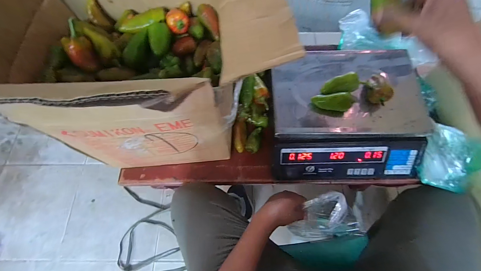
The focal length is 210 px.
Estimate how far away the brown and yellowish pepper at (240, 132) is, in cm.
54.8
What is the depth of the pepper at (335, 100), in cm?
46.2
